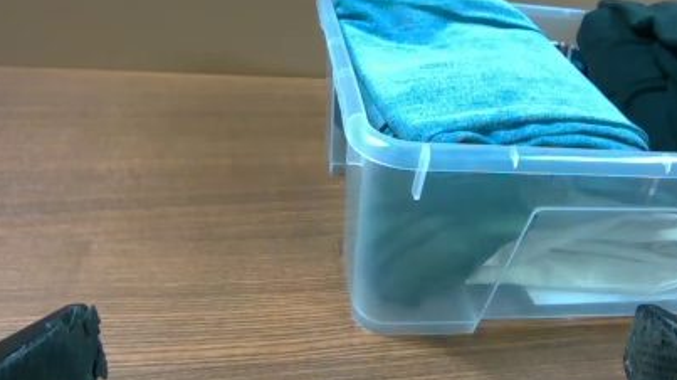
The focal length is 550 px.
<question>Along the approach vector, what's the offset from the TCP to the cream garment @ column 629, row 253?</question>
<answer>18.2 cm forward.</answer>
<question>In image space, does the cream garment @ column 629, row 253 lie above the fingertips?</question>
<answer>Yes.</answer>
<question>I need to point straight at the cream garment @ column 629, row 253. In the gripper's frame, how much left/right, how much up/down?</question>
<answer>Go 15.1 cm to the right and 12.4 cm down.</answer>
